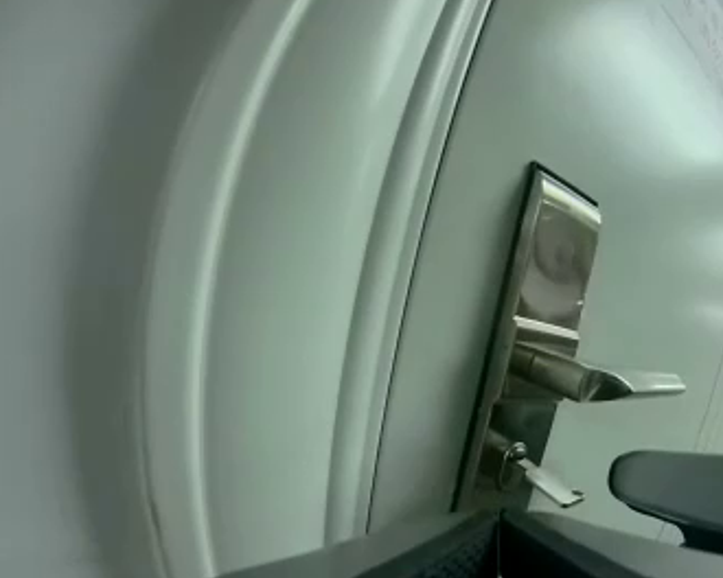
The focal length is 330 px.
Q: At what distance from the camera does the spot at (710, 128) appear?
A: 25.4 cm
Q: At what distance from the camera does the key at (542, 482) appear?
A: 17.4 cm
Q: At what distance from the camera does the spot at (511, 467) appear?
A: 18.8 cm
